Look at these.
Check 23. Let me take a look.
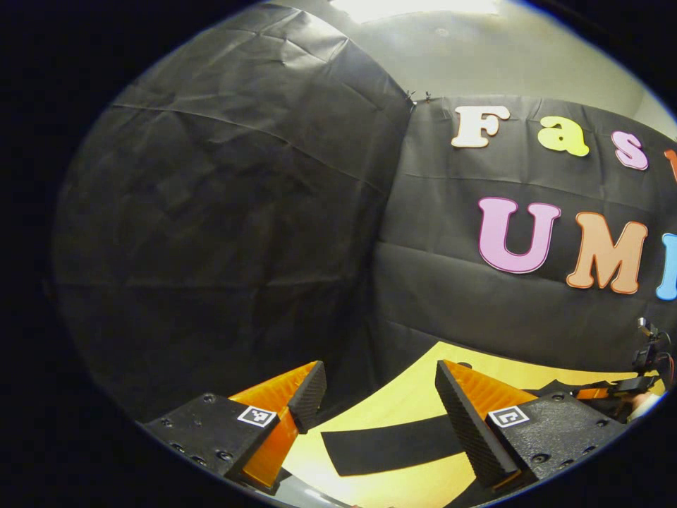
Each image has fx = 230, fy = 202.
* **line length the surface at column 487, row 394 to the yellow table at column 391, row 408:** 40.3 cm
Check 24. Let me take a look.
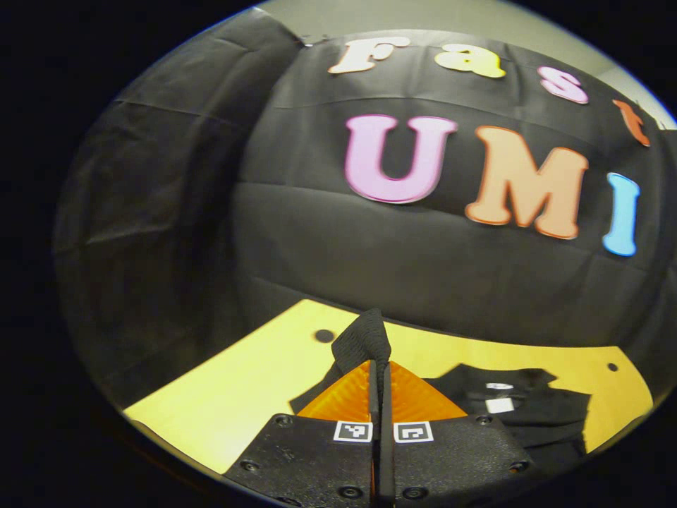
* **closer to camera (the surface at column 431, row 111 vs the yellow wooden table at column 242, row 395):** the yellow wooden table at column 242, row 395
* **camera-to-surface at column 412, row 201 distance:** 51.5 cm
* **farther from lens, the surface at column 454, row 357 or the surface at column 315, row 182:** the surface at column 315, row 182
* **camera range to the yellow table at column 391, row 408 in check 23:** 35.1 cm
